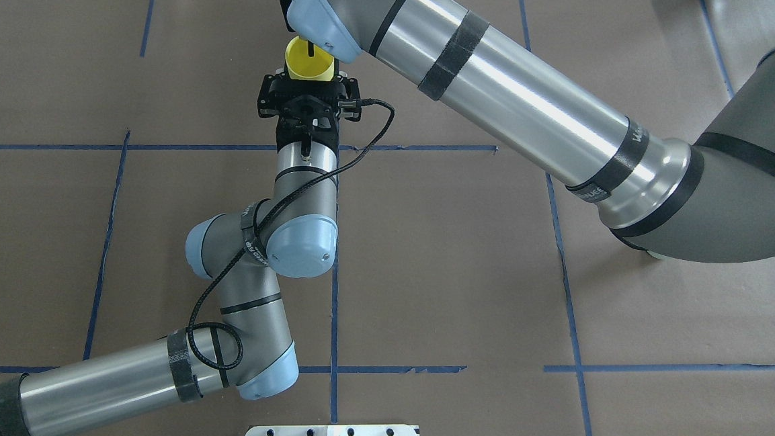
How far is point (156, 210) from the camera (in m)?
0.85
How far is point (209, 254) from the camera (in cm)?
56.1
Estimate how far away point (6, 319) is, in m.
0.78
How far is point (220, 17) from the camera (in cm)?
101.3
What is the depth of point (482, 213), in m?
0.85
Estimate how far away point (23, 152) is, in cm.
89.0
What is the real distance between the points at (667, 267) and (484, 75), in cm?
65.6
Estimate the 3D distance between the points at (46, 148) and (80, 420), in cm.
60.0
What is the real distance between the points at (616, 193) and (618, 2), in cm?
84.5
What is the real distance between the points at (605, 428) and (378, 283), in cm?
41.5
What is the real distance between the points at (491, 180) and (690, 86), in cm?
47.3
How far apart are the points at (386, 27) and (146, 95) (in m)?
0.70
